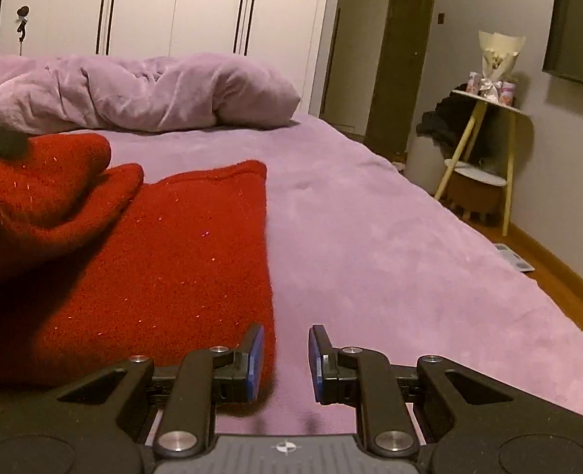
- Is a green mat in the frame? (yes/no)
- No.
- Report the depth value at the bed at (379, 258). (in feet) Reply in plain English.
- The bed at (379, 258) sits about 1.1 feet away.
